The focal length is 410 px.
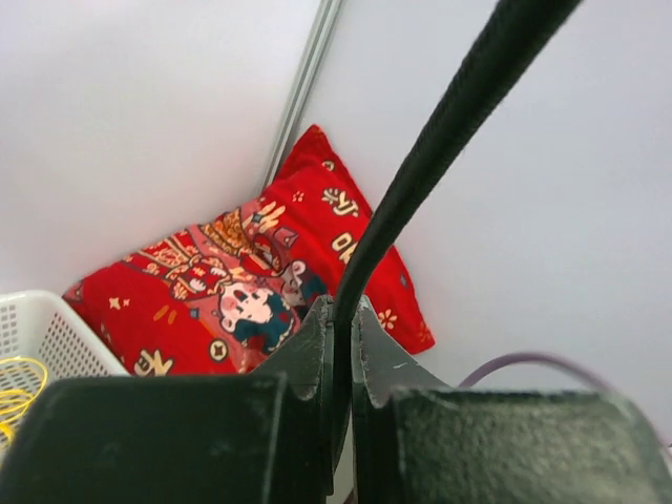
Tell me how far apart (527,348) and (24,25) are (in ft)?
2.83

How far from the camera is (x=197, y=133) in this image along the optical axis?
736 mm

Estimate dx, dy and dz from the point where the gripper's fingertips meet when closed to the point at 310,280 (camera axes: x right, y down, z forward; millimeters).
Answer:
(-60, 34, 626)

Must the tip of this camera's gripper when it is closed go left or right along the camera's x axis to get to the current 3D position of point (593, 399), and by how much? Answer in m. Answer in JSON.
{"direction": "right", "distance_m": 0.019}

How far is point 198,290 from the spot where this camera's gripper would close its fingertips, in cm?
58.6

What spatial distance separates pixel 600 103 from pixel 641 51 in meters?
0.08

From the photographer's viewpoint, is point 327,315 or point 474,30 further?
point 474,30

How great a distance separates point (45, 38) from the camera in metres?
0.48

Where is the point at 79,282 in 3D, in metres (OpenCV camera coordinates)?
(-0.455, 0.053, 0.705)

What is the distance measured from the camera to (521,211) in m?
0.70

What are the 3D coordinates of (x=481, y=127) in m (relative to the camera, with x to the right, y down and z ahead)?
(0.243, -0.217, 0.708)

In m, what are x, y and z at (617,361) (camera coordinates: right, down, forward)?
(0.453, 0.179, 0.665)

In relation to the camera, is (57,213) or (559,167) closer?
(57,213)

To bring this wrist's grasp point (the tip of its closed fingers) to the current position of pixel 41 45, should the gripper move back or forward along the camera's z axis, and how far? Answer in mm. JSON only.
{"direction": "forward", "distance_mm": 332}

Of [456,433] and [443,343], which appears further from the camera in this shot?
[443,343]

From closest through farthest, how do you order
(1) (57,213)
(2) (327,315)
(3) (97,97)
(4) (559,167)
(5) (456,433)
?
1. (5) (456,433)
2. (2) (327,315)
3. (3) (97,97)
4. (1) (57,213)
5. (4) (559,167)

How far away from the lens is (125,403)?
33 mm

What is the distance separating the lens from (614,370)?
670 millimetres

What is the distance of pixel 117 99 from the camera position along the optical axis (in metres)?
0.59

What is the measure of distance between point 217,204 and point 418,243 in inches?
16.98

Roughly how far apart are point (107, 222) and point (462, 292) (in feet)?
2.12

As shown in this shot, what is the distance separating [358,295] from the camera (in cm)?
10.4

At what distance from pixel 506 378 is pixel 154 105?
77.4cm

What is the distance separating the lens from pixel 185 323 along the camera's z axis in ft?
2.10

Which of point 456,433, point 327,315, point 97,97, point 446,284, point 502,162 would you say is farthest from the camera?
point 446,284

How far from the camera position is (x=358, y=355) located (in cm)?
9.1

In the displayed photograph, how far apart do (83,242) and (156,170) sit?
168 mm
